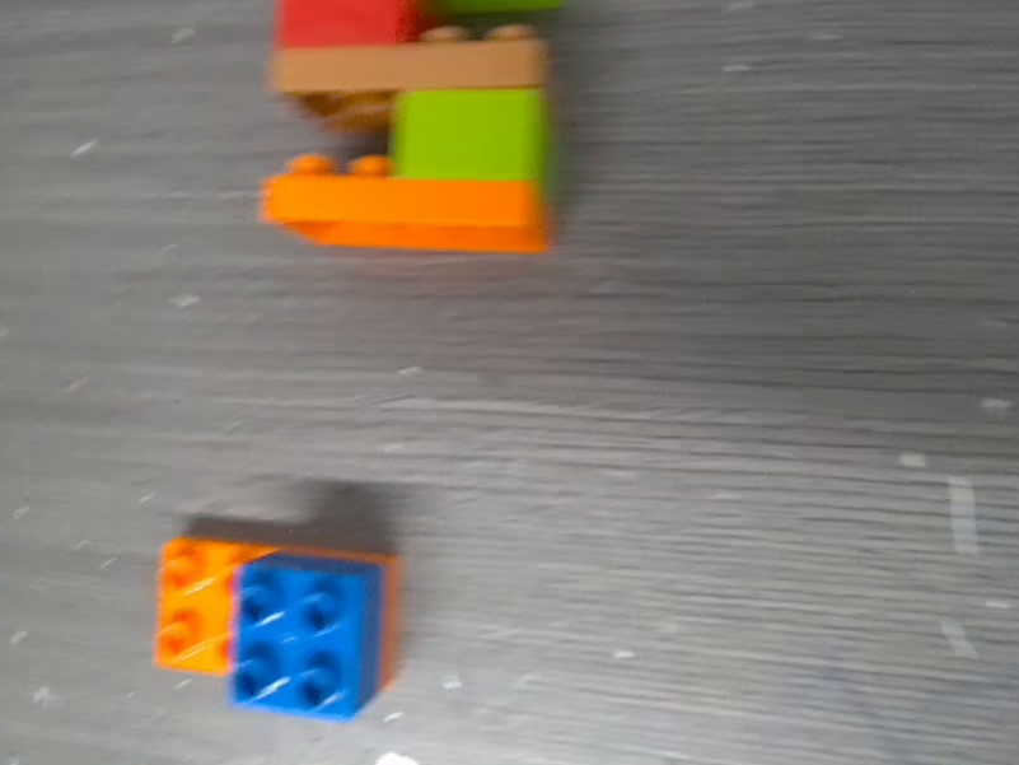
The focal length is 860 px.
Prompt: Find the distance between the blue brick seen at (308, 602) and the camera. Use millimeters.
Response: 196

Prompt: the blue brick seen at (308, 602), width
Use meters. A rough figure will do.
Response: 0.03

